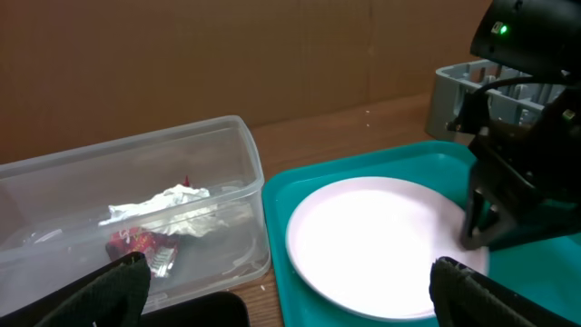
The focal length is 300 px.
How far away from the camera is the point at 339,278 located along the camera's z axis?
27.5cm

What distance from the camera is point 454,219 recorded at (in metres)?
0.300

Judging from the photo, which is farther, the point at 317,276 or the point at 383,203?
the point at 383,203

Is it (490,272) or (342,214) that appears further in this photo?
(342,214)

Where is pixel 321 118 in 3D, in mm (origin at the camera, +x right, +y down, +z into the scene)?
(63, -95, 613)

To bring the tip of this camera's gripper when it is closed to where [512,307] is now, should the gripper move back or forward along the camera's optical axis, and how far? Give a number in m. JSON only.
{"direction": "back", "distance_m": 0.032}

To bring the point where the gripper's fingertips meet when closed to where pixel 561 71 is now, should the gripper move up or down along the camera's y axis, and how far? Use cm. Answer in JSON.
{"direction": "up", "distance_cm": 9.4}

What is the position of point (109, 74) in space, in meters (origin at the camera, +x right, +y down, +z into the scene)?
(-0.315, -0.157, 0.506)

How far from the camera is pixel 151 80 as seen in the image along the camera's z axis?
1.726 ft

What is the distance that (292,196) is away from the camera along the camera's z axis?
39.8 centimetres

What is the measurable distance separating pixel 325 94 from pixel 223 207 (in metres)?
0.429

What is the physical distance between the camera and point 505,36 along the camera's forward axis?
201mm

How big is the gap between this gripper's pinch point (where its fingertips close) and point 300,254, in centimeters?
20.8

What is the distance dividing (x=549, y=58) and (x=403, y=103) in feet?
1.497

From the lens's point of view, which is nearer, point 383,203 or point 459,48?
point 383,203

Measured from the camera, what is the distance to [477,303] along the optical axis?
73 mm

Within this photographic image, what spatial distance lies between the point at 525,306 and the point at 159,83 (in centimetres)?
57.9

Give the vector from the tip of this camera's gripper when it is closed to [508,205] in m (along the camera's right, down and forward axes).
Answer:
(0.158, -0.004, 0.116)

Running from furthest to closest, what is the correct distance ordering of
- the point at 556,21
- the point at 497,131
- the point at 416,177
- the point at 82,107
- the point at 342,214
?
the point at 82,107 > the point at 416,177 > the point at 342,214 > the point at 497,131 > the point at 556,21

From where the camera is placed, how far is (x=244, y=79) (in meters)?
0.563

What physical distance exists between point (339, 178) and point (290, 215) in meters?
0.096

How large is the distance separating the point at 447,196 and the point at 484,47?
7.90 inches

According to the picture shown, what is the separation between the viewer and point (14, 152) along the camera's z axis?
533 millimetres

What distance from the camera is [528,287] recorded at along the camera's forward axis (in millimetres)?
250

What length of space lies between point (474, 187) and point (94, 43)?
1.890 ft

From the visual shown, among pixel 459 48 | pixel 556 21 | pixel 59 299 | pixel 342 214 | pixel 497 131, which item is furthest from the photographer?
pixel 459 48

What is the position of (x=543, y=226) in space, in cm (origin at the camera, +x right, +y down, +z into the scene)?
(18.7, 4.6, 21.6)
